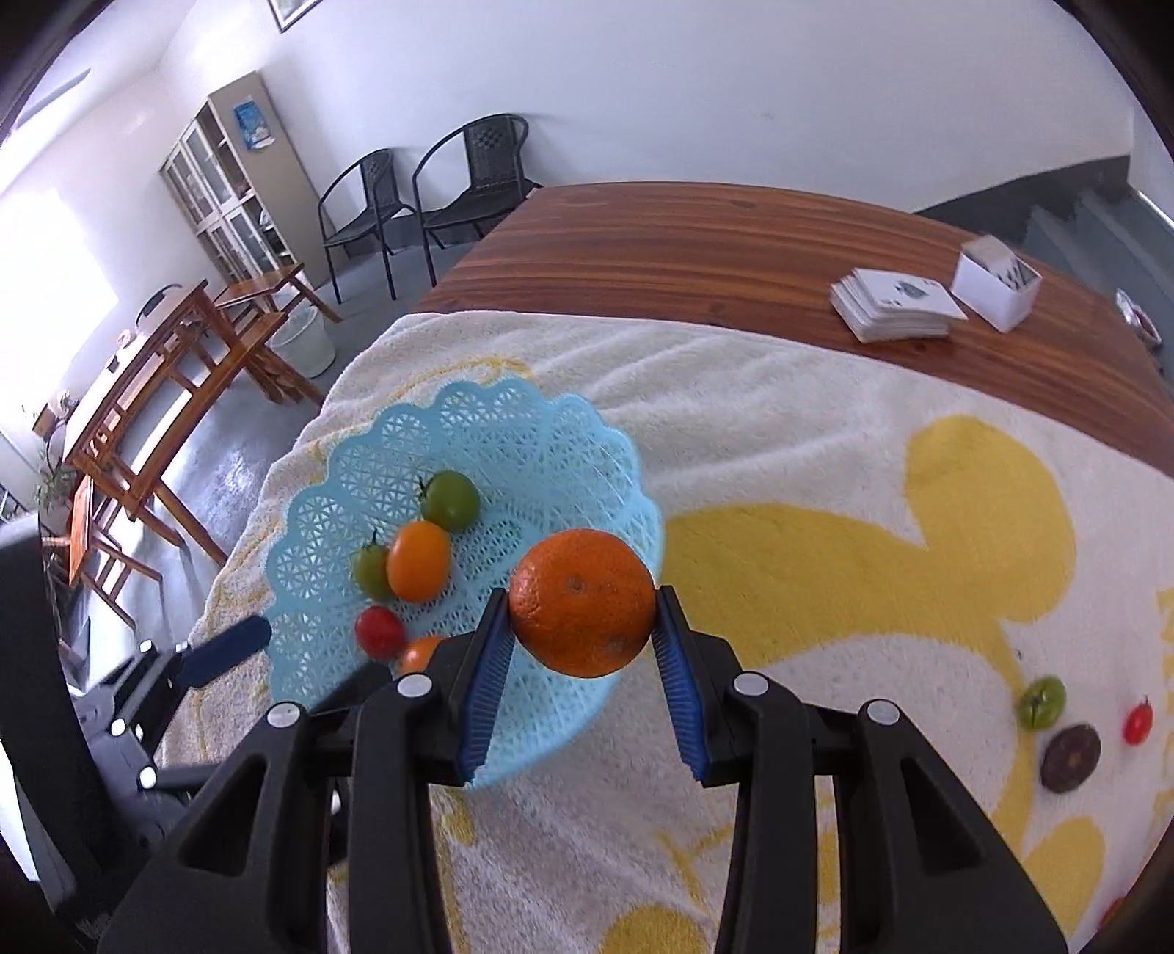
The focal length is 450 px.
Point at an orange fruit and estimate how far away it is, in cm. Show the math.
Position in the image: (580, 591)
Edge pixels: (581, 529), (581, 676)
Apparent span = 676 − 529 = 147 px
Actual span ≈ 3.6 cm
Depth = focal length × actual span / apparent span = 450 × 3.6 / 147 = 11.0 cm
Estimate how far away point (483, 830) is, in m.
0.160
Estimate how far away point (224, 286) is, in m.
2.858
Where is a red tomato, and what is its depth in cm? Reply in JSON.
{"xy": [381, 634], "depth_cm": 20.6}
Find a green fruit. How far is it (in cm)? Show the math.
Position in the image: (450, 501)
Edge pixels: (449, 470), (449, 531)
Apparent span = 531 − 470 = 61 px
Actual span ≈ 3.4 cm
Depth = focal length × actual span / apparent span = 450 × 3.4 / 61 = 25.1 cm
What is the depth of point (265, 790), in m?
0.042
